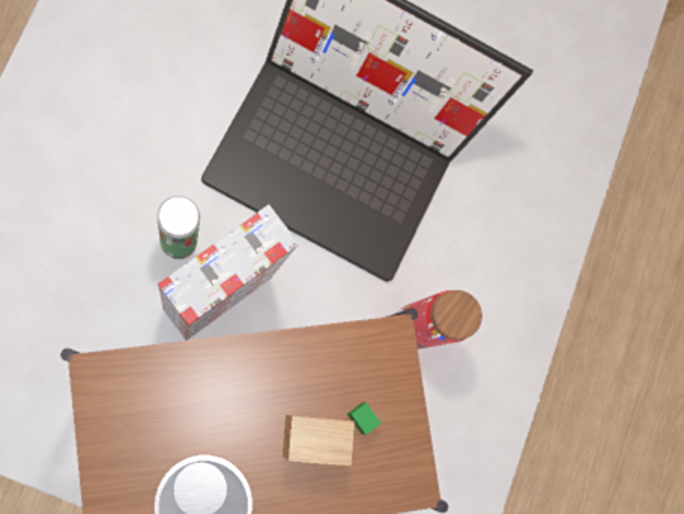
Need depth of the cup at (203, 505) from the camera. 22.2 inches.
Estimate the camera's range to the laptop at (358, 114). 38.3 inches.
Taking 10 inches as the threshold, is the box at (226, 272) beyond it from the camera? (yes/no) Yes.
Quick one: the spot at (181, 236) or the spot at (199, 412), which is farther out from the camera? The spot at (181, 236).
